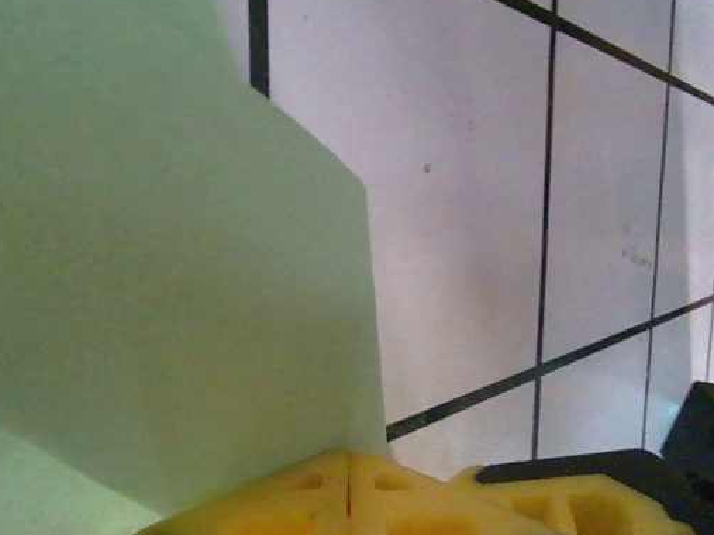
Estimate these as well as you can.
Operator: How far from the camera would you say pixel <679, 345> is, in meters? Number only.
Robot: 0.269
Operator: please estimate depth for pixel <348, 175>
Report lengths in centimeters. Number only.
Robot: 10.4
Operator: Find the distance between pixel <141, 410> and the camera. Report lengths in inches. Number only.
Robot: 2.8
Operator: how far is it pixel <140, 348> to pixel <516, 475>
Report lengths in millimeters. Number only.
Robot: 83
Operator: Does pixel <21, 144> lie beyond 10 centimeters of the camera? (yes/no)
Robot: no
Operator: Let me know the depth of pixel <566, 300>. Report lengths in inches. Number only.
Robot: 7.0
